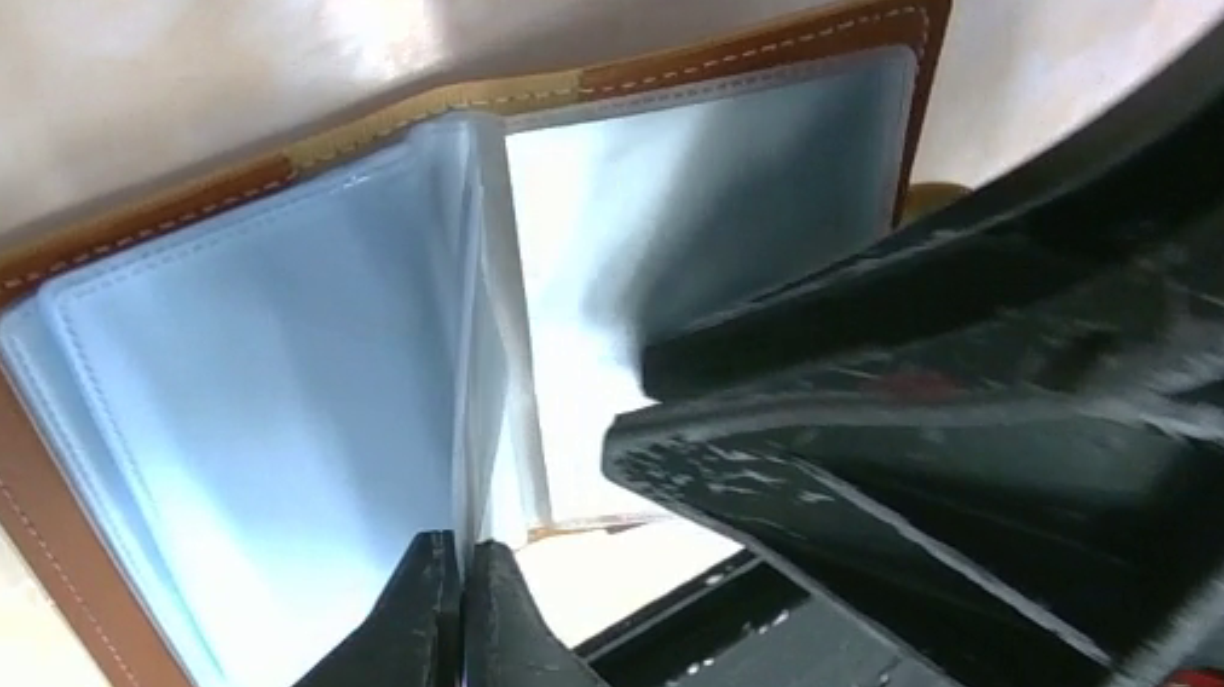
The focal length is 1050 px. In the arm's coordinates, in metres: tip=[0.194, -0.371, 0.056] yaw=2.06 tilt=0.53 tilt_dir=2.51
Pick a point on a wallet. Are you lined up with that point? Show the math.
Wallet: at (289, 366)
Where the gripper would land: (357, 430)
Gap right in the picture: about -0.010 m
Gap up in the picture: about 0.015 m
Picture right, in the arm's axes = (cos(yaw), sin(yaw)) = (cos(2.06), sin(2.06)) = (-0.470, 0.883)
Picture up, in the arm's axes = (-sin(yaw), cos(yaw)) = (-0.883, -0.470)
Move = gap right * picture right + gap up * picture up = -0.010 * (-0.470, 0.883) + 0.015 * (-0.883, -0.470) = (-0.009, -0.016) m
Target = tip + move = (0.194, -0.371) + (-0.009, -0.016) = (0.185, -0.387) m
Distance to move = sqrt((-0.009)^2 + (-0.016)^2) = 0.018 m
Lined up (within 0.02 m)? 0.018 < 0.02, so yes
